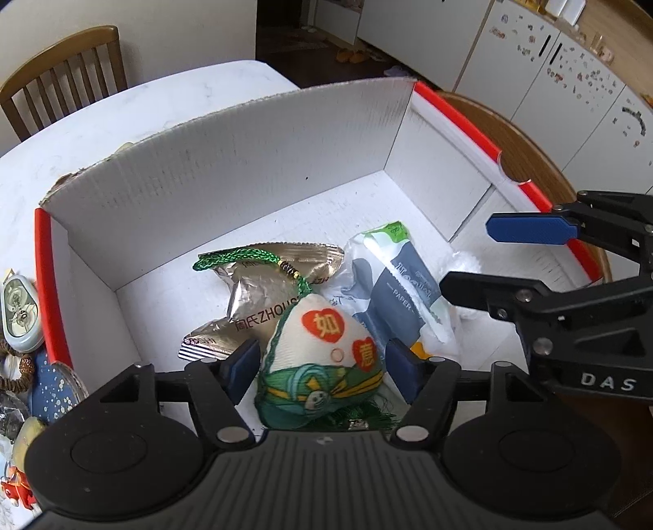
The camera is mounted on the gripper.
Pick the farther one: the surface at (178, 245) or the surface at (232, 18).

The surface at (232, 18)

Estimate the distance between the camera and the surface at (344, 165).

257 mm

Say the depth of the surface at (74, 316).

110 mm

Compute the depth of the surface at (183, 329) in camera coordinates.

199 mm

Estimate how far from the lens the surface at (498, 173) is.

185 mm

